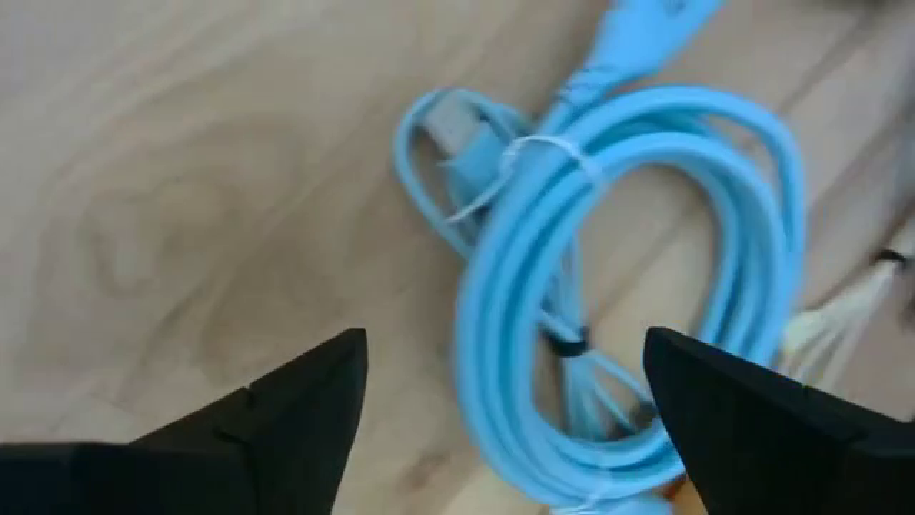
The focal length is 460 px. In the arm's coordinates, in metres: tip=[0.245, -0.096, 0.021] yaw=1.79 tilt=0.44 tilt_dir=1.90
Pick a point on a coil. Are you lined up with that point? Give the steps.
Coil: at (629, 286)
Going straight down, the gripper lands at: (498, 338)
Error right in the image: about 0.064 m
Error up in the image: about -0.005 m (measured parallel to the ground, though from here the point appears above the landing spot)
Image right, in the arm's axes = (cos(yaw), sin(yaw)) = (cos(1.79), sin(1.79)) = (-0.217, 0.976)
Image up, in the arm's axes = (-sin(yaw), cos(yaw)) = (-0.976, -0.217)
Move = error right * image right + error up * image up = 0.064 * (-0.217, 0.976) + (-0.005) * (-0.976, -0.217) = (-0.009, 0.064) m
Target = tip + move = (0.245, -0.096) + (-0.009, 0.064) = (0.236, -0.032) m
Distance to move = sqrt((-0.009)^2 + 0.064^2) = 0.065 m
Lined up (within 0.02 m)? 0.065 >= 0.02, so no
